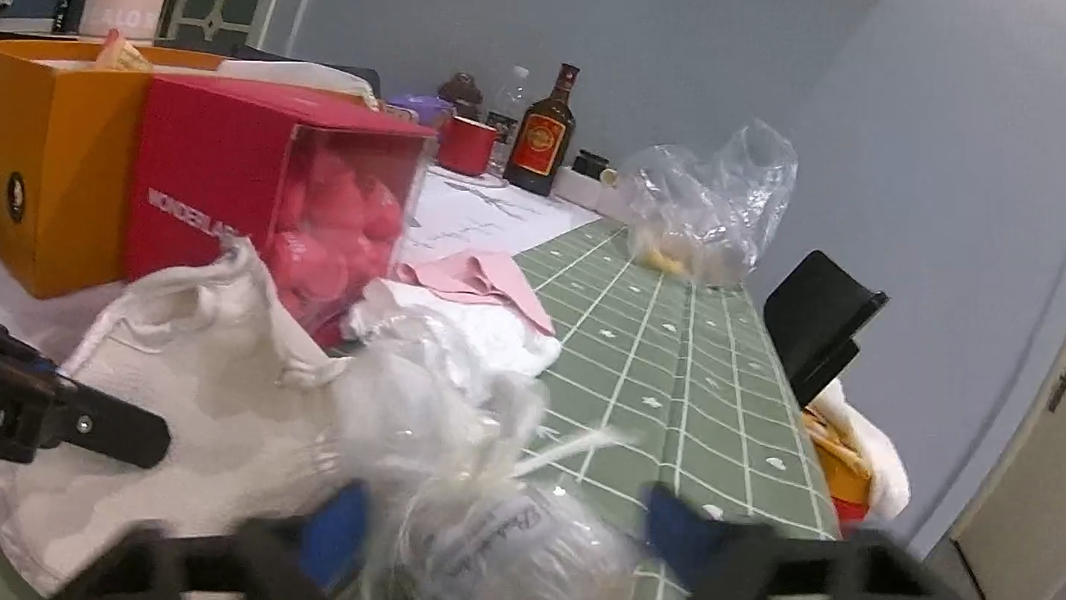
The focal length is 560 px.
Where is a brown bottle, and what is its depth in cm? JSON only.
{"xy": [544, 136], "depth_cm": 93.6}
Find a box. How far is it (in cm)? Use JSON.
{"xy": [309, 173], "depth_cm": 20.8}
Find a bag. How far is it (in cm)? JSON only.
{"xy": [202, 348], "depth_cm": 17.4}
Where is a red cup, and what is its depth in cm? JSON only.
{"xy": [465, 143], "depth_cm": 87.3}
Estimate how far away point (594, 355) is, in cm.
38.6
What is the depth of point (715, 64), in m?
0.952
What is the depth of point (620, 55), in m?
1.004
